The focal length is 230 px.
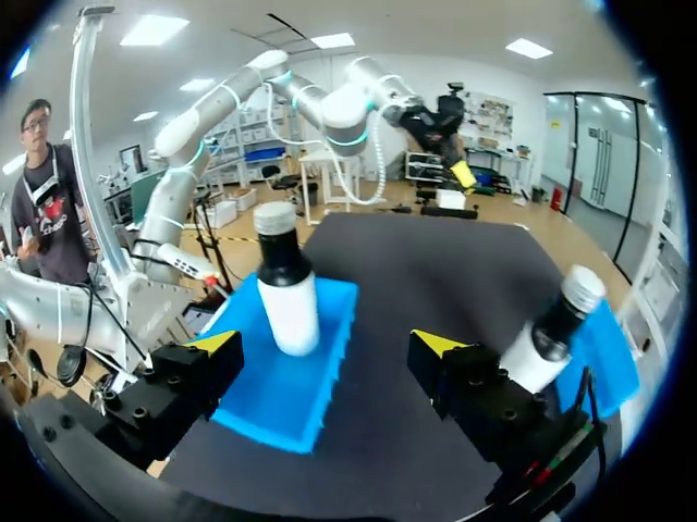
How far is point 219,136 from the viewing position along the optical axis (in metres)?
4.049

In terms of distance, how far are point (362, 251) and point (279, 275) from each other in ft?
1.047

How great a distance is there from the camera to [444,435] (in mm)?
177

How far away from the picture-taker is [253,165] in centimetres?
415.8

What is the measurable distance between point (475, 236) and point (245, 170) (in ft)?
14.751

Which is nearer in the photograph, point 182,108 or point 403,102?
point 403,102

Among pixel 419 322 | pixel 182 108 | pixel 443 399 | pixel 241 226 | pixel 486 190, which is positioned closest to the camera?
pixel 443 399

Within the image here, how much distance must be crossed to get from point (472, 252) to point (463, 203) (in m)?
2.114

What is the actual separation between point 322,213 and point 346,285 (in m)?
2.491

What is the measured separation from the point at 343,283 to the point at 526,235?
2.086 feet

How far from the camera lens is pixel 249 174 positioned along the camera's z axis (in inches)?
168.37

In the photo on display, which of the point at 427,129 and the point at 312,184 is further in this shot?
the point at 312,184

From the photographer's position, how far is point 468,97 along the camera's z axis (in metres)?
2.913

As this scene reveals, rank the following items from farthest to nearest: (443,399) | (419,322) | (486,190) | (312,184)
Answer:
1. (486,190)
2. (312,184)
3. (419,322)
4. (443,399)

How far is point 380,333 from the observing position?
324 mm

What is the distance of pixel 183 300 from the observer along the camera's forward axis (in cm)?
46.1

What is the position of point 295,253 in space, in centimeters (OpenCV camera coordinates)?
(-3.9, -0.1, 22.2)

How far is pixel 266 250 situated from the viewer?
0.693 ft

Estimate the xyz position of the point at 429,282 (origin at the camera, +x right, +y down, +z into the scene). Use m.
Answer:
(0.180, 0.053, 0.415)

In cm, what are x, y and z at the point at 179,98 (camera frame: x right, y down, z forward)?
(-340.0, -340.4, 324.3)

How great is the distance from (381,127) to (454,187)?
2.017 m

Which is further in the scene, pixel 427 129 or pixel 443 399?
pixel 427 129

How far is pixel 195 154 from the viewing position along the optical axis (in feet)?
1.604
